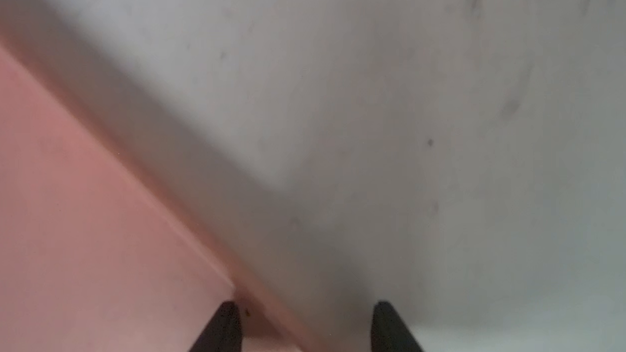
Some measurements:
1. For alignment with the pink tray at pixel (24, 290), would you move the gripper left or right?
Left, judging by the image.
